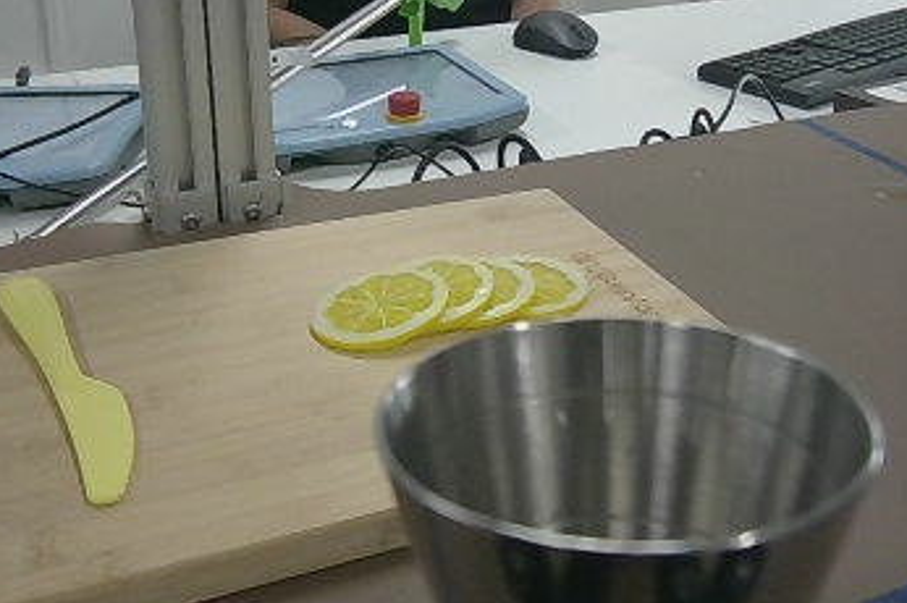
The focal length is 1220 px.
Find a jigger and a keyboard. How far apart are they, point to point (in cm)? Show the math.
Jigger: pixel (635, 599), depth ≈ 16.0 cm
Keyboard: pixel (806, 69), depth ≈ 125.8 cm
Gap across the image ≈ 33.5 cm
Depth gap = 125.8 - 16.0 = 109.8 cm
Straight-line distance = sqrt(gap across the image^2 + depth gap^2) = sqrt(33.5^2 + 109.8^2) = 114.8 cm
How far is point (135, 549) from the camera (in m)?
0.38
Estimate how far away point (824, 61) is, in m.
1.28
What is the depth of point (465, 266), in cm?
54.1
